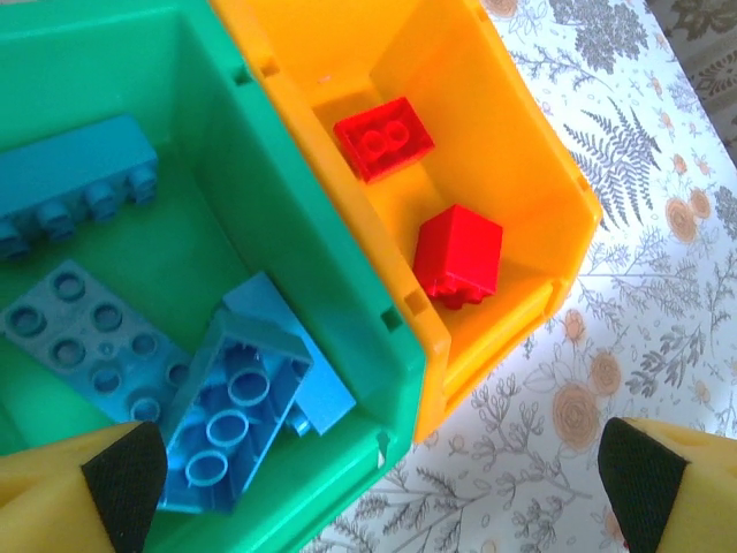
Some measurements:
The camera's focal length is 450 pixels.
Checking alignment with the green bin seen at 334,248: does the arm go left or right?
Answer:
left
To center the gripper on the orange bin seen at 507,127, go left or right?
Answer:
right
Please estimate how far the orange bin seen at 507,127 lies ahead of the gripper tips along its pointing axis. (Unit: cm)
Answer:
15.0 cm
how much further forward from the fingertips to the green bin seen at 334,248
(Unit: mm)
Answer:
59 mm
